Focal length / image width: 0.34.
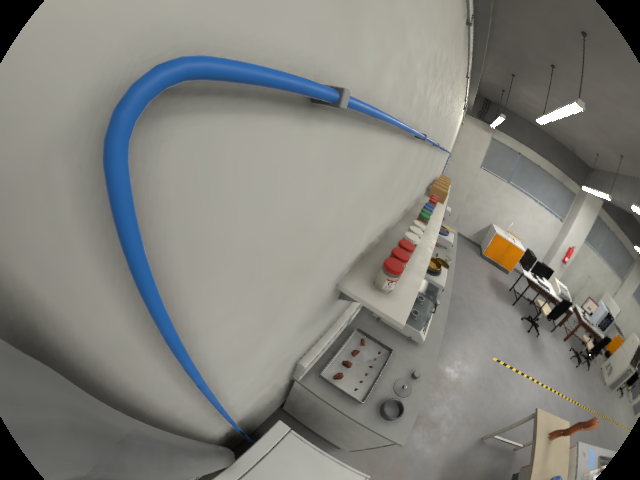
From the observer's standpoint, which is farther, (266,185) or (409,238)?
(409,238)

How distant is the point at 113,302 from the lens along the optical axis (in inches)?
4.88

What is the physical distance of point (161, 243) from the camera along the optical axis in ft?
0.498

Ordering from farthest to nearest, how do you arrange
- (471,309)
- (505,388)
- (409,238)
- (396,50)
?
1. (471,309)
2. (505,388)
3. (409,238)
4. (396,50)

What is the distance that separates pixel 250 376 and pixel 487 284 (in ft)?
16.871

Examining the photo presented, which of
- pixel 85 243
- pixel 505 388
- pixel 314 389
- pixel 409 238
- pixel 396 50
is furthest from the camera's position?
pixel 505 388

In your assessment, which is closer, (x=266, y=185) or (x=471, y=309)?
(x=266, y=185)

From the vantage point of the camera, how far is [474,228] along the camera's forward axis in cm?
528.8

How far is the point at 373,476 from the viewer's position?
101.5 centimetres

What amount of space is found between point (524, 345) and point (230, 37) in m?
4.884

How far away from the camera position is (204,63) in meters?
0.080

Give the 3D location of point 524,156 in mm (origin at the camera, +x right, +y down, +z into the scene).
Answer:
(5461, -2230, 3761)

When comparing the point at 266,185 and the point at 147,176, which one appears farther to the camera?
the point at 266,185

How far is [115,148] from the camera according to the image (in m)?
0.067

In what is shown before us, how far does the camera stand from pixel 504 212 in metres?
4.589

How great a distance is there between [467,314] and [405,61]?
378.5 cm

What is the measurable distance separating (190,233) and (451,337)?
3309 millimetres

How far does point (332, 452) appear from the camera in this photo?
3.933 feet

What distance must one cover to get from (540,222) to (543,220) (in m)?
0.118

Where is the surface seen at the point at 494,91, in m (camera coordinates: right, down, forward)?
(3.902, -3.321, 3.004)

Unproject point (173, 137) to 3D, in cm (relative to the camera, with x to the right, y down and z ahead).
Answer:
(-10.4, -7.2, 12.0)

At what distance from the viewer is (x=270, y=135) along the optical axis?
0.644 ft

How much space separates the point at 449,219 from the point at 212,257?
21.799ft
